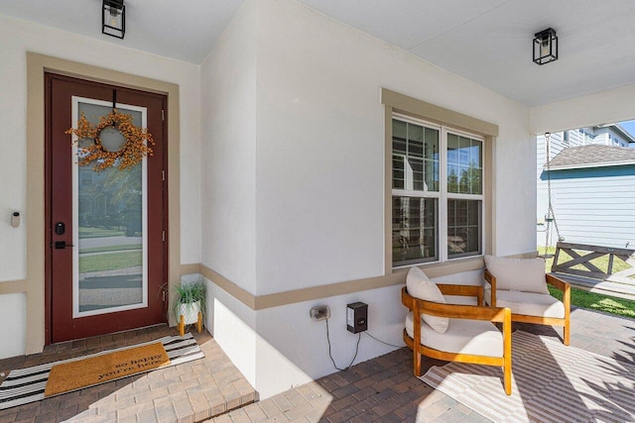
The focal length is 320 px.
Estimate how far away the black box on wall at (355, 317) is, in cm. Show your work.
Endpoints: (357, 301), (357, 333)
True size ≈ 27.9 cm
Size in pixels = 333 - 301 = 32 px
Distance from the camera = focal length * true size / size in pixels = 320 * 27.9 / 32 = 279.0 cm
